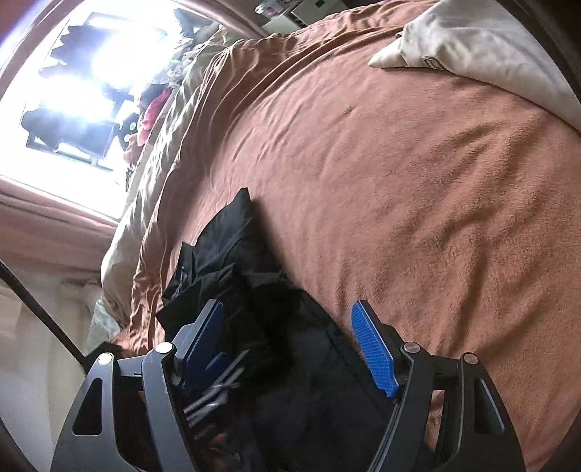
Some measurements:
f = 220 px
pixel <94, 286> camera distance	123.9cm
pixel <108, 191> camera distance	131.7cm
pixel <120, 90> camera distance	111.5cm
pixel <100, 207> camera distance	112.8cm
